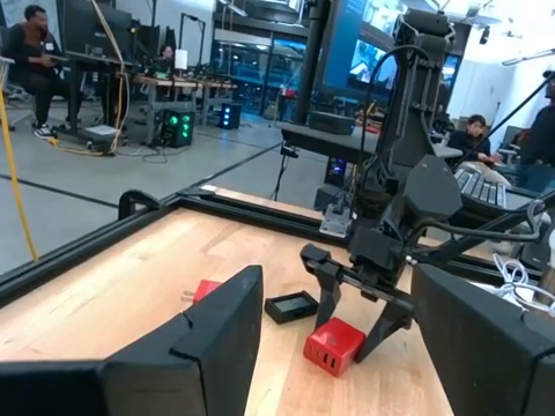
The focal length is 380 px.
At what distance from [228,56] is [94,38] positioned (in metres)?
2.037

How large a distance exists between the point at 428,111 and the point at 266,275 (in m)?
0.324

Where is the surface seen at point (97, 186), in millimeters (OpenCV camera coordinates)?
(-1446, -171, 3117)

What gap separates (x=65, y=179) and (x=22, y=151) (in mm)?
894

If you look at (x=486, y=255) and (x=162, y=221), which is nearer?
(x=162, y=221)

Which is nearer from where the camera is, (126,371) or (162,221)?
(126,371)

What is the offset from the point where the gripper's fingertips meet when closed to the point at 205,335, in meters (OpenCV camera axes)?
(-0.030, 0.002, -0.042)

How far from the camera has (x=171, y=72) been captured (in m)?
4.875

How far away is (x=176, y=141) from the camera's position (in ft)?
16.056

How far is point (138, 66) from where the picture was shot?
421.1 cm

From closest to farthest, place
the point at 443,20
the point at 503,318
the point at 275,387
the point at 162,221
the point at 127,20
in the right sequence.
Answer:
1. the point at 503,318
2. the point at 275,387
3. the point at 443,20
4. the point at 162,221
5. the point at 127,20

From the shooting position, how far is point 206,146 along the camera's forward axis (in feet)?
16.926

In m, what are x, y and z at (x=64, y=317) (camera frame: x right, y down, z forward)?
(-0.220, 0.114, 0.399)

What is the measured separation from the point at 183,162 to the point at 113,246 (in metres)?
3.852

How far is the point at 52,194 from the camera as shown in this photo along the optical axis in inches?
111.67

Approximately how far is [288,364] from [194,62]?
18.716 ft

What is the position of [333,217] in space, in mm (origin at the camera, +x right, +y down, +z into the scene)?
(116, 20, 762)

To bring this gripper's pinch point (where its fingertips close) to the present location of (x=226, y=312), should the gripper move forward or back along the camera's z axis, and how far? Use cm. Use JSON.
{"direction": "back", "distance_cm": 3.2}

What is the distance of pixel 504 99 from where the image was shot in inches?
179.62

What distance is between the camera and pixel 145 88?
466.0 centimetres

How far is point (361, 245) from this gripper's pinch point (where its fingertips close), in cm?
29.4

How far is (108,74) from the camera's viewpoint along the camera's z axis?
4112mm

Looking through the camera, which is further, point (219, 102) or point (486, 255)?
point (219, 102)

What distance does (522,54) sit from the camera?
4425 millimetres

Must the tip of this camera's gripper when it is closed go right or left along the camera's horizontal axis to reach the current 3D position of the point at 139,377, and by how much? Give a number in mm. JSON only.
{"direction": "left", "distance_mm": 33}

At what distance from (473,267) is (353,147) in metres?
0.494

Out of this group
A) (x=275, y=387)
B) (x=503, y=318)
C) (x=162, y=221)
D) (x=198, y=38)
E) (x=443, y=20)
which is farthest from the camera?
(x=198, y=38)
